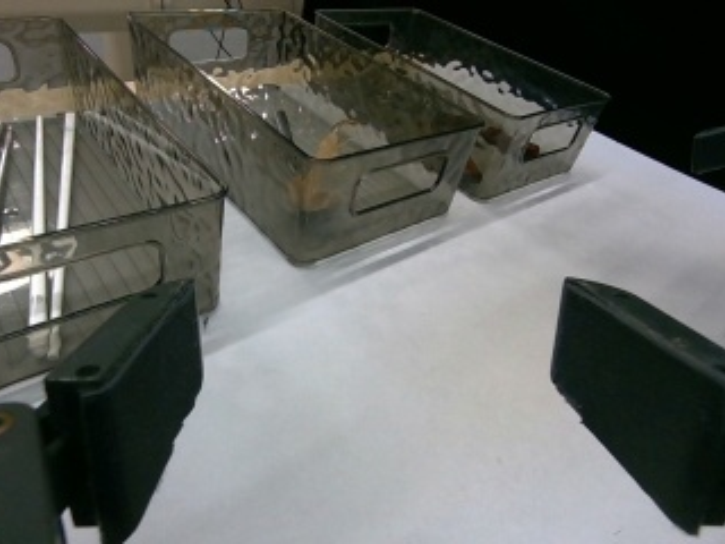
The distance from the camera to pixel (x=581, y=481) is 9.2 inches.
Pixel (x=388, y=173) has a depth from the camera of 16.5 inches.
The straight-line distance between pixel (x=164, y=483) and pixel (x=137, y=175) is 8.0 inches.
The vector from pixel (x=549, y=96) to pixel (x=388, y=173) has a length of 7.9 inches.
